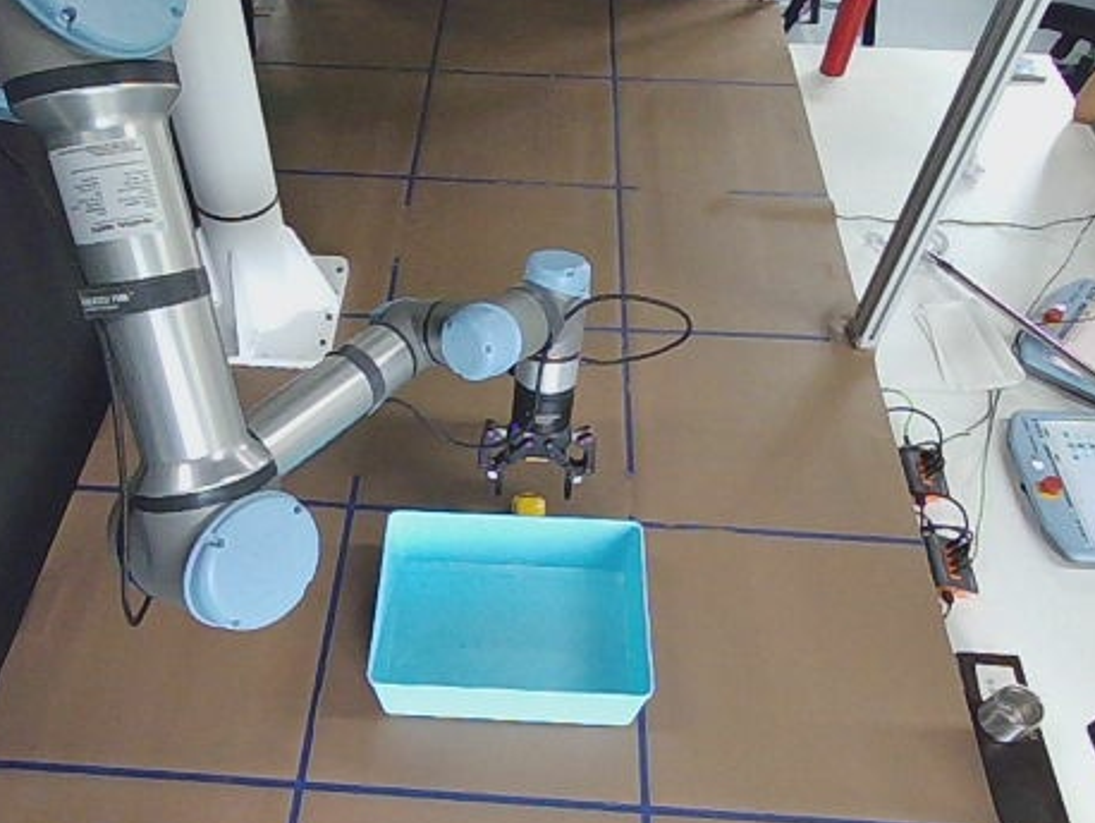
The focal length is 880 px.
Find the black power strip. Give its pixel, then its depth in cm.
(952, 572), 127.7 cm
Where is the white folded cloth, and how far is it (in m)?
(957, 343), 1.589 m
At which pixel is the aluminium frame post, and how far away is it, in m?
(1014, 17), 1.021 m
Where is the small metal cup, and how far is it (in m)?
(1007, 714), 1.082 m
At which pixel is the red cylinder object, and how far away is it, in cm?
(849, 15), 201.9 cm
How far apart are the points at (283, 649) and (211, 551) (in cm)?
47.6
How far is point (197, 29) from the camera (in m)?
1.061
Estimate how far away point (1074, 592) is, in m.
1.298
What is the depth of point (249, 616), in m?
0.706
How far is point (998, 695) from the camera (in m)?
1.098
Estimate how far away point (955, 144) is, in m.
1.157
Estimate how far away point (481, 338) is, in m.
0.905
